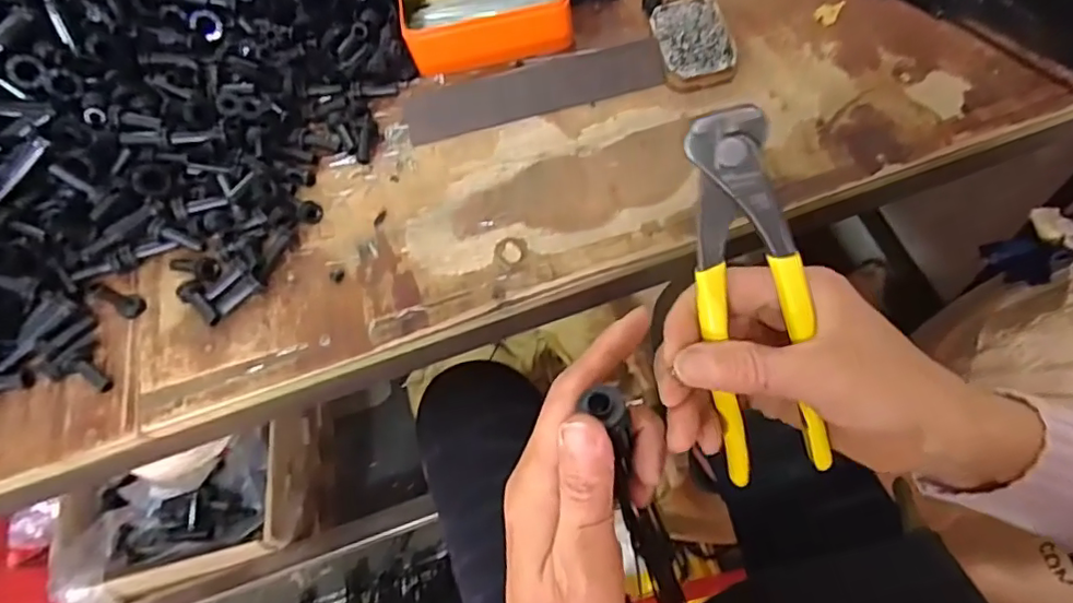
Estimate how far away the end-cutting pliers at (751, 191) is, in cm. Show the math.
Edge pixels: (744, 105), (818, 471)
Physical size across the view ≈ 15.3 cm
Apparent size = sqrt((818 - 744)^2 + (471 - 105)^2) = 373 px
Focal length ≈ 620 px
Distance from the camera = focal length * physical size / apparent size = 620 * 15.3 / 373 = 25.4 cm
